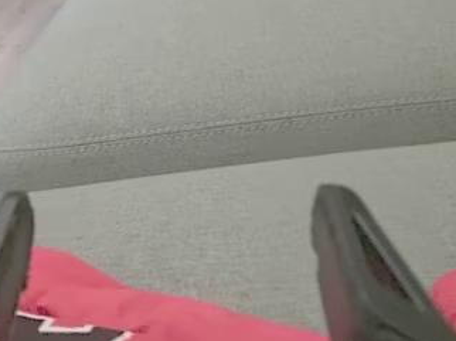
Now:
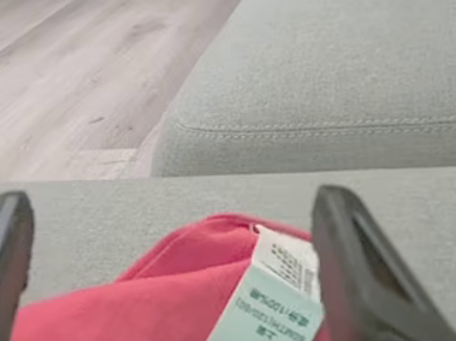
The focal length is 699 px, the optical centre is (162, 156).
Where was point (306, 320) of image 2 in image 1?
out of view
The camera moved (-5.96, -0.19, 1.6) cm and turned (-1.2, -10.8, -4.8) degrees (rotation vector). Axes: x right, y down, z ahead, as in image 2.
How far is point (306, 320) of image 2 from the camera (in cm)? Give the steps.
Match in image 1: out of view, so can't triangulate
Depth ≈ 19.9 cm
